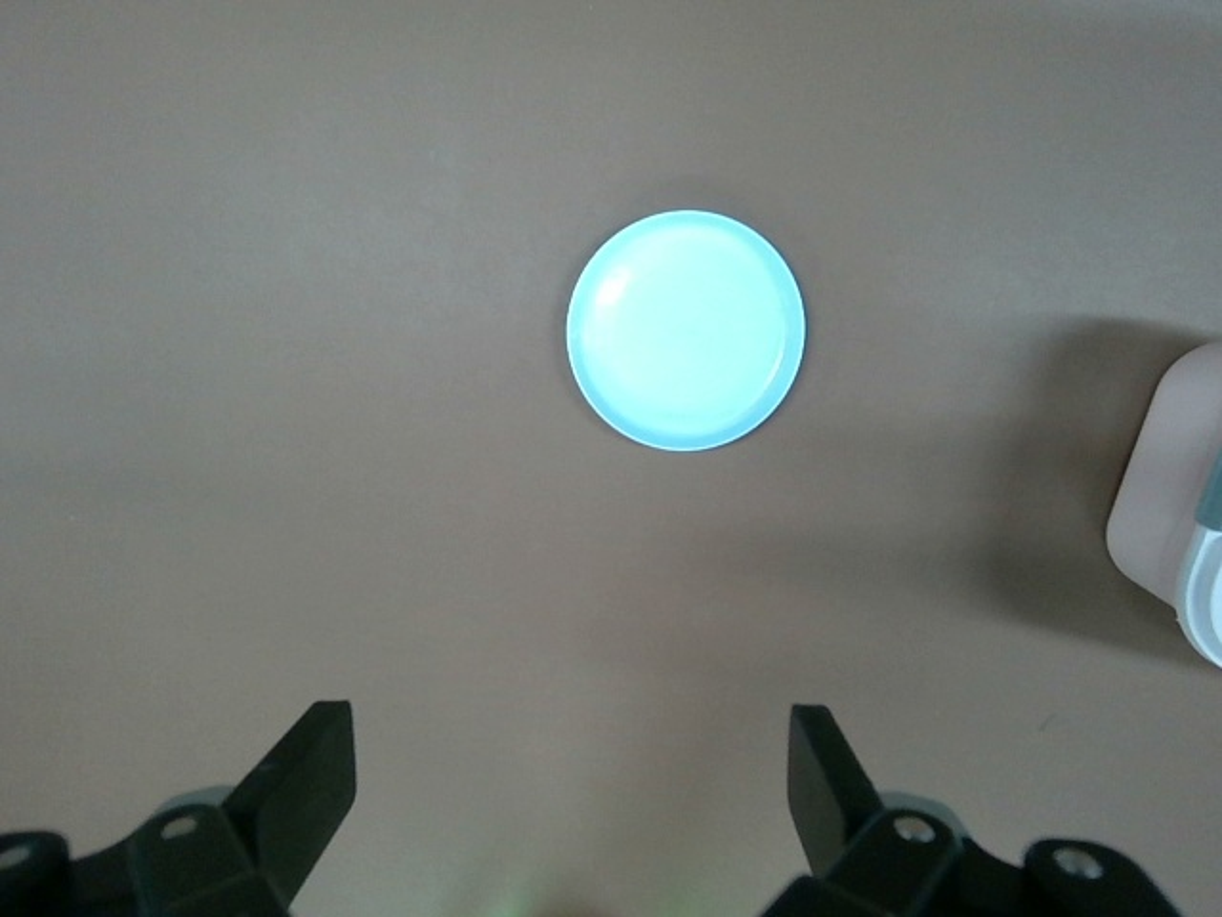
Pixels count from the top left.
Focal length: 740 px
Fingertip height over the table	45.7 centimetres
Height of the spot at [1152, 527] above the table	7.5 centimetres
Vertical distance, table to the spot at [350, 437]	0.0 centimetres
